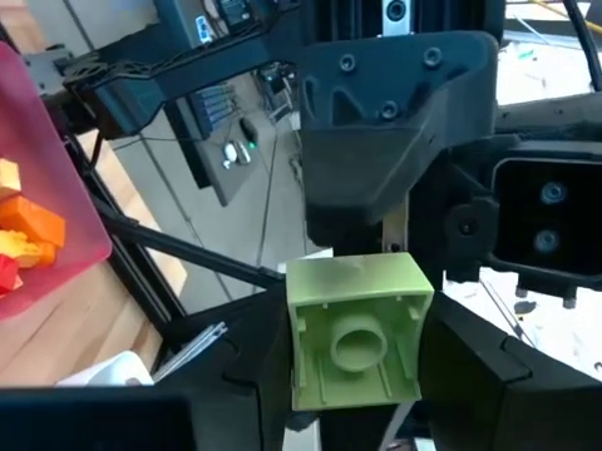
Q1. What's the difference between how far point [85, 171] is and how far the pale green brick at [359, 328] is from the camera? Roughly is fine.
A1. About 0.49 metres

